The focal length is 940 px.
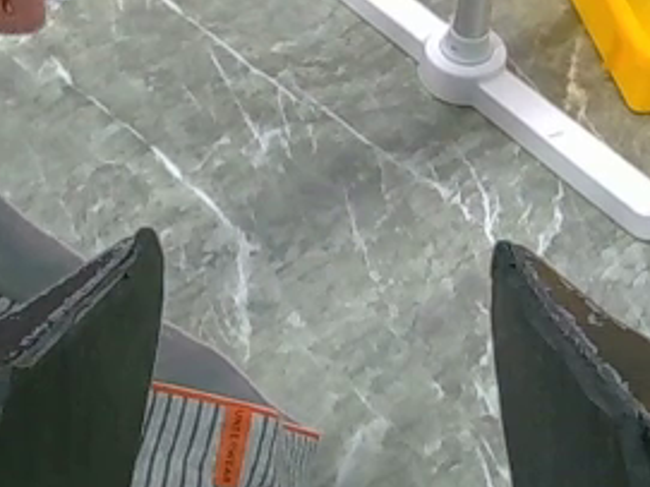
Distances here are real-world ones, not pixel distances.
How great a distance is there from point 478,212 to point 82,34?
0.984 ft

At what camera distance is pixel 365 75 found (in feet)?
2.099

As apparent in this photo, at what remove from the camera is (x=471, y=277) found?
541 mm

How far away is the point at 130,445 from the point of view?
0.450 feet

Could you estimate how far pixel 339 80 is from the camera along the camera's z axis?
0.635 metres

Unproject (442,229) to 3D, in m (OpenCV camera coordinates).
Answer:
(0.070, -0.009, 0.561)

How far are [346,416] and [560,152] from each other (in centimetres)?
22.2

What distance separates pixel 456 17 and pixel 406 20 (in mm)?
69

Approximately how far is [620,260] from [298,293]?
0.193 metres

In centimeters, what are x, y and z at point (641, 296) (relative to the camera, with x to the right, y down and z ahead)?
(18.3, 3.0, 54.0)

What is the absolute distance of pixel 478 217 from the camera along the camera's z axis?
22.42 inches

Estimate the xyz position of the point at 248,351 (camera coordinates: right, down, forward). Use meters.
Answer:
(-0.040, 0.055, 0.502)

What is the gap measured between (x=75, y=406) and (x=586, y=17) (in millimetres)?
637

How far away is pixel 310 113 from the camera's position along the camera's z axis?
2.010ft

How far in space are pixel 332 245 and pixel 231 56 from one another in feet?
0.575

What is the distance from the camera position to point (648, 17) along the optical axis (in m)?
0.699

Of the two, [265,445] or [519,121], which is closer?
[265,445]

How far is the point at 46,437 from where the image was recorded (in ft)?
0.335

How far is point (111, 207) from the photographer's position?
555 millimetres
